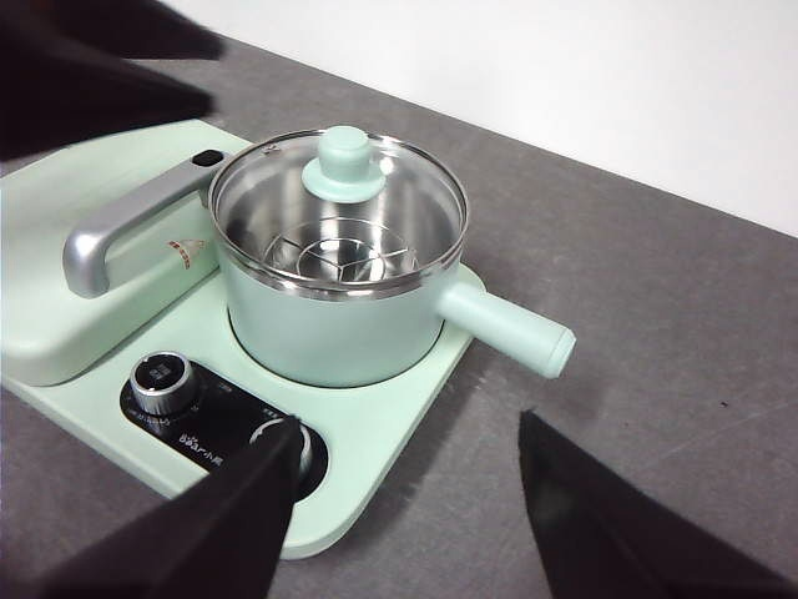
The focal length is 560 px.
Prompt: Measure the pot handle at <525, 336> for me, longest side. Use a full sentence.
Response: The object referred to as the pot handle at <525, 336> is roughly 3.2 inches long.

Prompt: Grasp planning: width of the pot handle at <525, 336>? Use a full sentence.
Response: Edge to edge, the pot handle at <525, 336> spans 1.1 inches.

